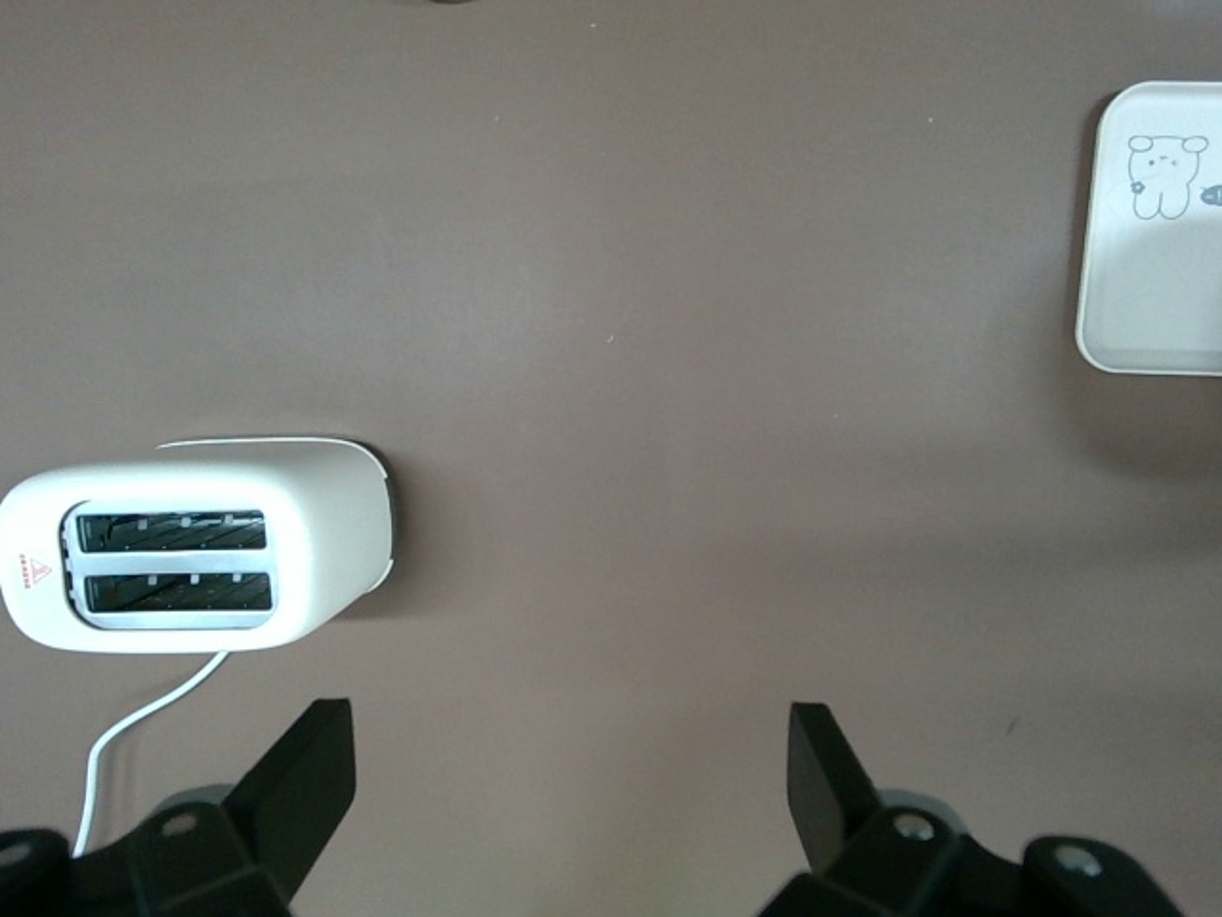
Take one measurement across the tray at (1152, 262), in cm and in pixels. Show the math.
True size ~ 22.5 cm
Edges: (1149, 83), (1149, 373)
Apparent size = 373 - 83 = 290 px
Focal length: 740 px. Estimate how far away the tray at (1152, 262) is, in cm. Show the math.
Distance = focal length * true size / apparent size = 740 * 22.5 / 290 = 57.4 cm
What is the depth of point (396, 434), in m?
0.63
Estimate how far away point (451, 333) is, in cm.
61.6
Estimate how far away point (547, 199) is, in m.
0.60
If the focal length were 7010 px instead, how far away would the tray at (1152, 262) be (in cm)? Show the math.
Distance = focal length * true size / apparent size = 7010 * 22.5 / 290 = 543.9 cm
